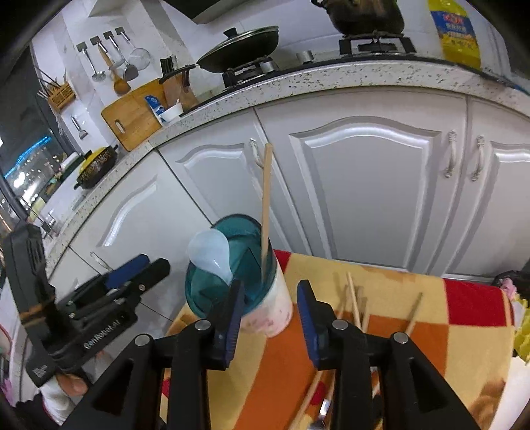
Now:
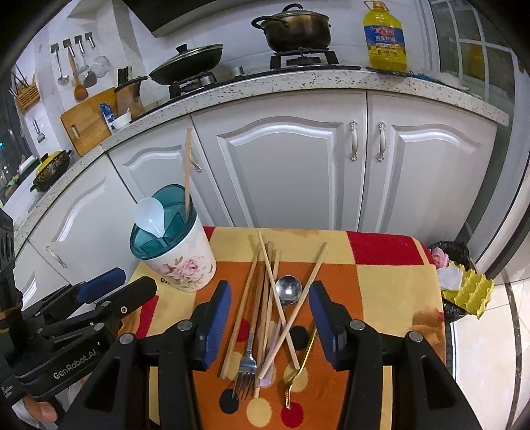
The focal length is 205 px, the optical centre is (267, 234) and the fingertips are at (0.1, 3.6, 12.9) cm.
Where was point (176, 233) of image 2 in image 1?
[250, 279]
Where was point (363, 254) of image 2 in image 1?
[457, 311]
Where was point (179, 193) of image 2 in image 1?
[250, 226]
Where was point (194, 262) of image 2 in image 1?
[269, 309]
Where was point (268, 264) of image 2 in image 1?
[357, 317]
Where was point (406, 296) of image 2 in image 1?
[483, 364]
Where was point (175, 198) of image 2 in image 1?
[244, 230]
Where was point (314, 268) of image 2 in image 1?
[408, 327]
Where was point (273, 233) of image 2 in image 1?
[364, 273]
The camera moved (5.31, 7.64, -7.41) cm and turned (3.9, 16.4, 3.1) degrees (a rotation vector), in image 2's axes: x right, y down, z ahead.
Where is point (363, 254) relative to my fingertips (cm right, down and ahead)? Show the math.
In image 1: (457, 311)
Lens distortion: too large to triangulate
Depth ≈ 30.9 cm
Right of the camera ≈ 15.8 cm
Down from the camera ≈ 3.2 cm
Offset = (right, down, depth) - fingertips = (15.8, 3.2, 30.9) - (0.1, 3.6, 12.9) = (15.7, -0.4, 18.0) cm
If I closed now, would that point be between the fingertips? no
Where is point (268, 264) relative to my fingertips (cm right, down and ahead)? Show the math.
In image 1: (357, 317)
Lens distortion: too large to triangulate
Depth ≈ 31.7 cm
Right of the camera = (x - centre x) * depth / focal length = (268 - 267) * 31.7 / 205 = 0.2 cm
Down from the camera = (y - centre y) * depth / focal length = (264 - 234) * 31.7 / 205 = 4.6 cm
Offset = (right, down, depth) - fingertips = (0.2, 4.6, 31.7) - (0.1, 3.6, 12.9) = (0.1, 1.0, 18.8) cm
If I closed now, would that point be between the fingertips? no
